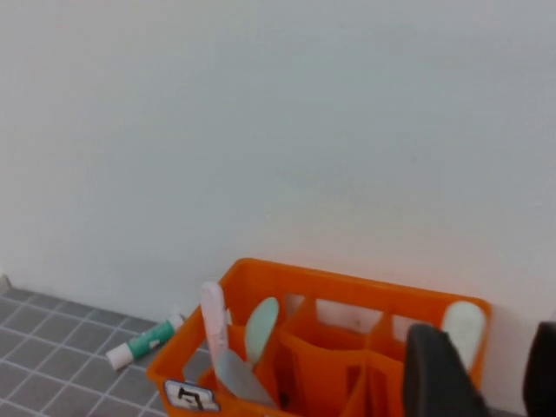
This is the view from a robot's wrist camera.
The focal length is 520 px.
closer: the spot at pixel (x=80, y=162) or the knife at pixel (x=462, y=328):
the knife at pixel (x=462, y=328)
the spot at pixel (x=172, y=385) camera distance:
0.38m
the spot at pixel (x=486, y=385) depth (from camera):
0.44m
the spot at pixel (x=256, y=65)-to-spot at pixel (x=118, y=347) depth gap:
0.21m
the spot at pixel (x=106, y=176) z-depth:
0.53m
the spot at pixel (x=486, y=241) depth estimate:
0.38m
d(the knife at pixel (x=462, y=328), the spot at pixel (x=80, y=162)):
0.39m
